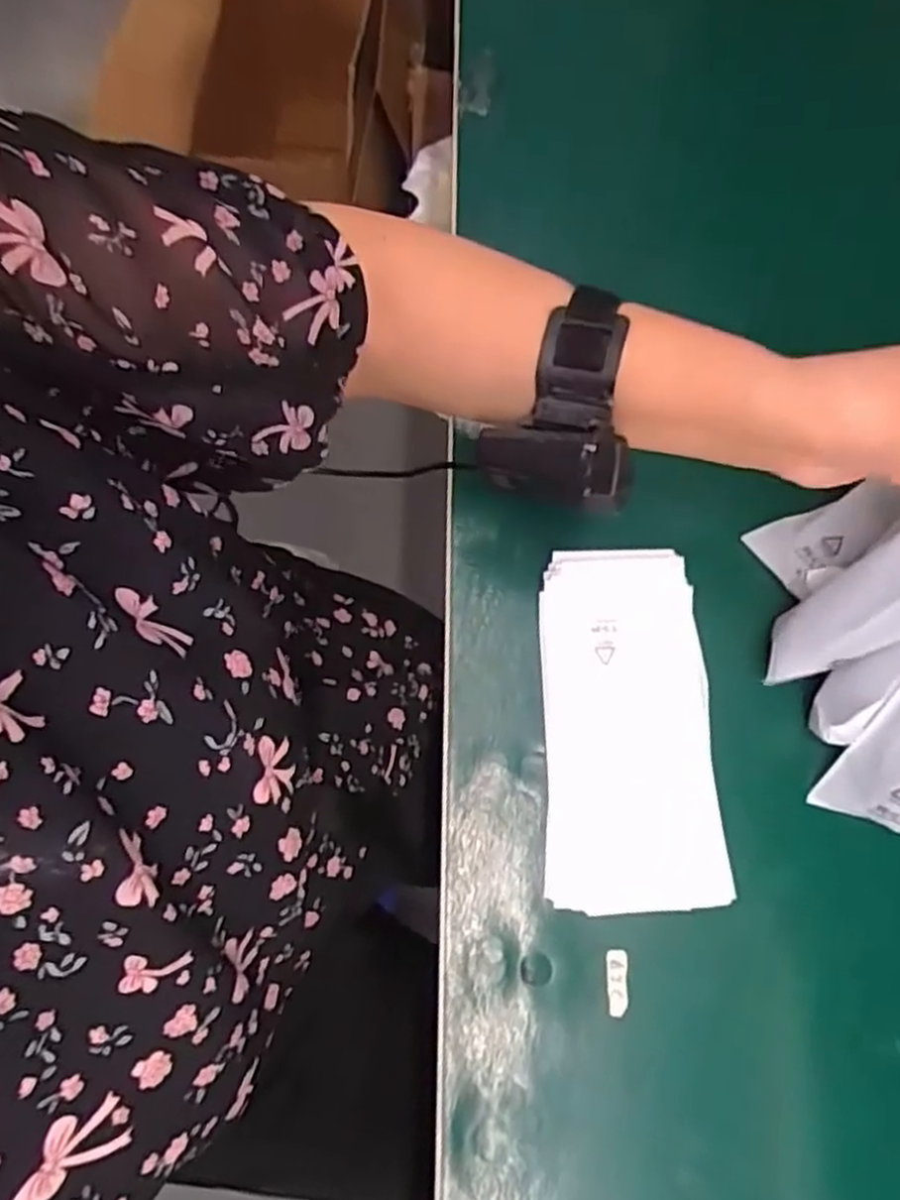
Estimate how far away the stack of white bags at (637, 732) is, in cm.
40.4
